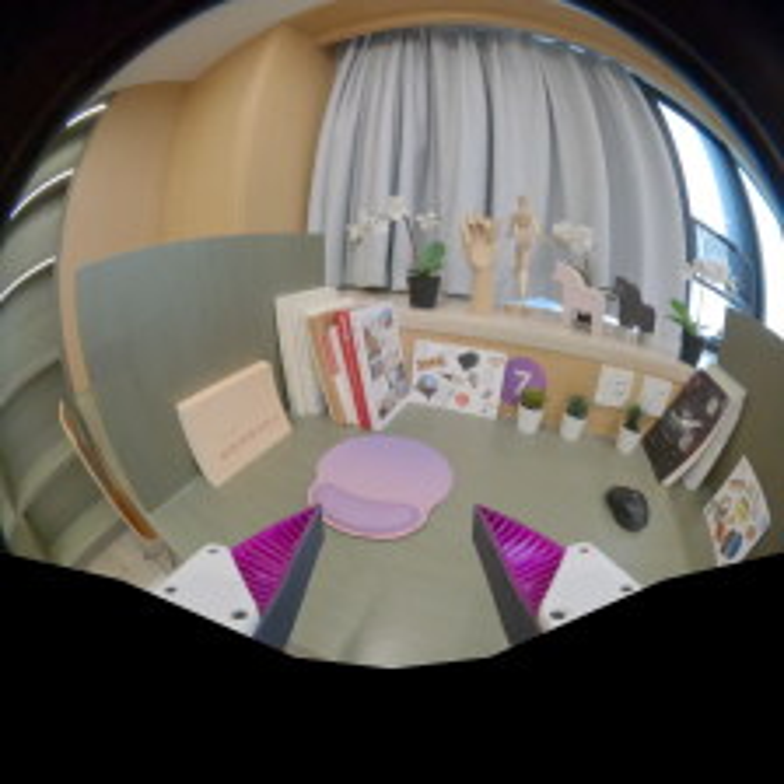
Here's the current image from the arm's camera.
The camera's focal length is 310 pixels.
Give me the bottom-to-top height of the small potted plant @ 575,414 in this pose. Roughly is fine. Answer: I'd say 4 inches.
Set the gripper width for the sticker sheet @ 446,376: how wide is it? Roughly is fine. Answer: About 5 inches across.
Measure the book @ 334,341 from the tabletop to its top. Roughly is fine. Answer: I'd say 8 inches.
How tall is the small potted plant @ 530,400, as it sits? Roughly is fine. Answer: Its top is 4 inches up.
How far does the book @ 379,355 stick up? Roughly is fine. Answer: It's 9 inches tall.
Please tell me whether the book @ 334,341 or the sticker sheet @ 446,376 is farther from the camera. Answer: Looks like the sticker sheet.
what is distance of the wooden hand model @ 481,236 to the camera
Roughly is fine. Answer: It's 24 inches away.
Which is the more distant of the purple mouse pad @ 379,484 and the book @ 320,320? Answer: The book, it's more distant.
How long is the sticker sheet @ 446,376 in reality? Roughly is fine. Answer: Around 8 inches long.
